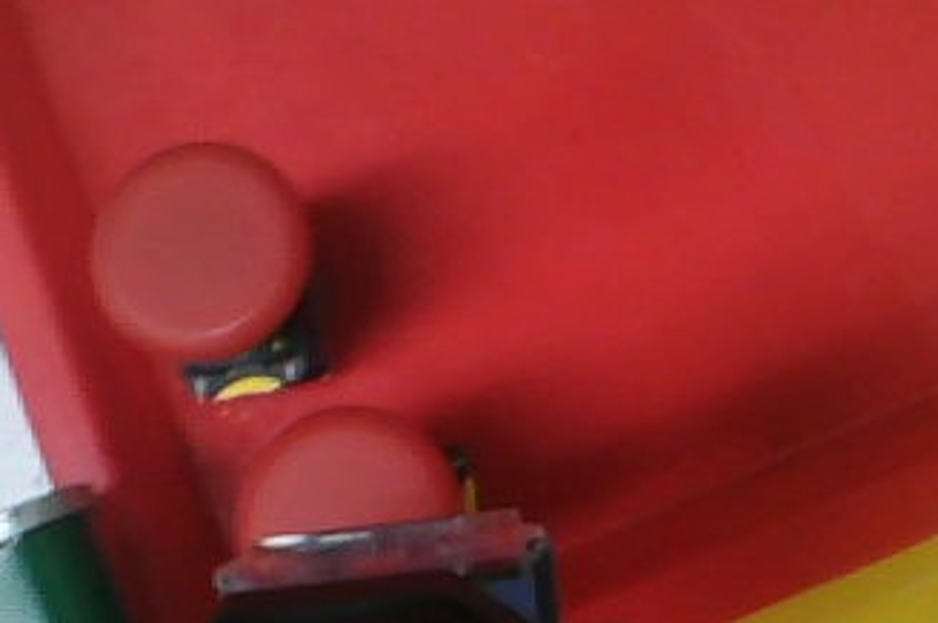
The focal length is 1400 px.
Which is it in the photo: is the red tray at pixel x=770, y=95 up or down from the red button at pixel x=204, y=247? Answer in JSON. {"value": "up"}
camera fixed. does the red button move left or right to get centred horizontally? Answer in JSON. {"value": "right"}
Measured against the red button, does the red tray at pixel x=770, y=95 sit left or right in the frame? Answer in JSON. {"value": "right"}
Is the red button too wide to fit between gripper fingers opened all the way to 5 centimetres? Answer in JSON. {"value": false}
